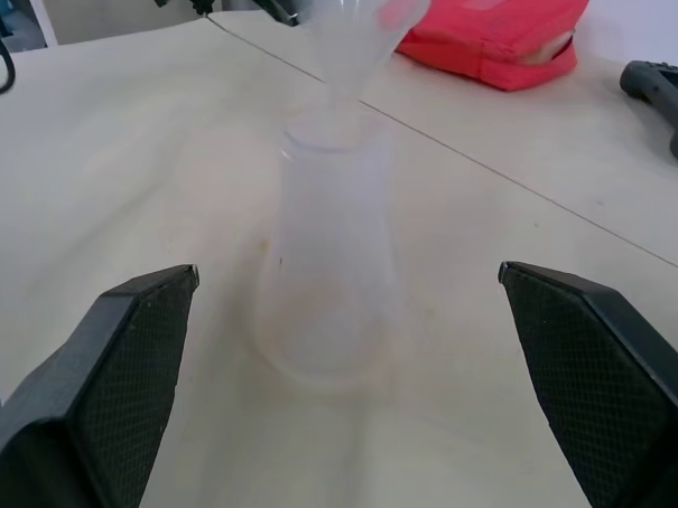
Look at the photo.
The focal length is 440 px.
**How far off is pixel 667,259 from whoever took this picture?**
Approximately 31.7 cm.

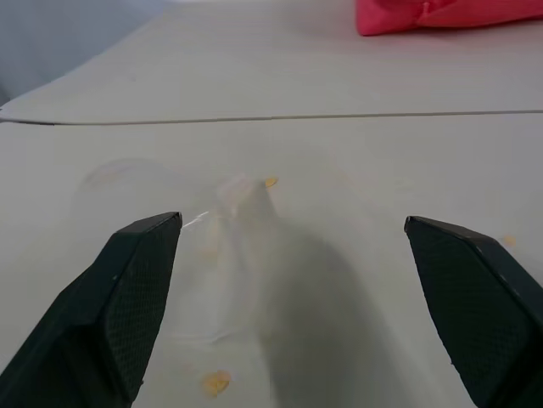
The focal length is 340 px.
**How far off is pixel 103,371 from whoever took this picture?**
Approximately 6.3 cm.

